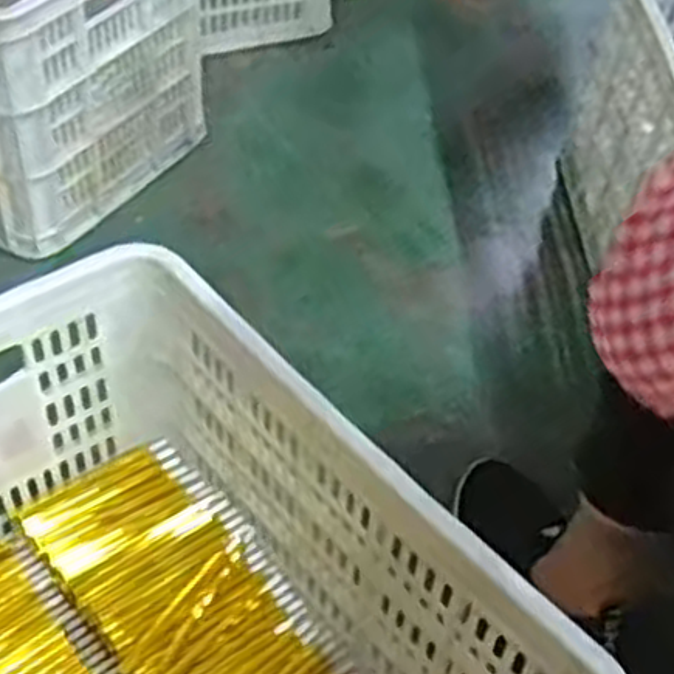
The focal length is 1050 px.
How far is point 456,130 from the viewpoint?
1517 mm

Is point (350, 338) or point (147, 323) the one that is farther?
point (350, 338)

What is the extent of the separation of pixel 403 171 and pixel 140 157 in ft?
1.145

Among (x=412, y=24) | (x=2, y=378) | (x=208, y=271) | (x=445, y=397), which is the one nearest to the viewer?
(x=2, y=378)

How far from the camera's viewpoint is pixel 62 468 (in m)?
0.937

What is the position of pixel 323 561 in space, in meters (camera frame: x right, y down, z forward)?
(-0.011, 0.180, 0.826)

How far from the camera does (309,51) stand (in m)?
1.668

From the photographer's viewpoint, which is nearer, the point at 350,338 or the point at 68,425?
the point at 68,425

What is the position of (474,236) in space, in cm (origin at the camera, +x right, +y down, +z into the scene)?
(17.0, -12.2, 134.6)

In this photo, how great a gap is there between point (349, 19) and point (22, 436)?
1057 millimetres

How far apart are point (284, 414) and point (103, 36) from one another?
0.625 metres

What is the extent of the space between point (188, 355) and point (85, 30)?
47.0 cm

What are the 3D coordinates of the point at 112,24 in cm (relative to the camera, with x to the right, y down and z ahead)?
(-25.4, -34.7, 122.0)

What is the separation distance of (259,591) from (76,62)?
2.041 feet

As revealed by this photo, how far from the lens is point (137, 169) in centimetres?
137.0

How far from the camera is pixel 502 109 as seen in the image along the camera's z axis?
155.4 cm

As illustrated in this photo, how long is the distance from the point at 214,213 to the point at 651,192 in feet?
3.110

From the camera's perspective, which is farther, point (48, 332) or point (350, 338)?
point (350, 338)

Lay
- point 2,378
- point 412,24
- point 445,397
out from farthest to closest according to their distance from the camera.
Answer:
point 412,24, point 445,397, point 2,378

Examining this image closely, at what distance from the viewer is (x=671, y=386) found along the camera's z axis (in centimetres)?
46.8

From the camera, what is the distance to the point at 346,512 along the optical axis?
754 mm

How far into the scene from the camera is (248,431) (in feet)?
2.742

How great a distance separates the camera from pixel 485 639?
688 millimetres
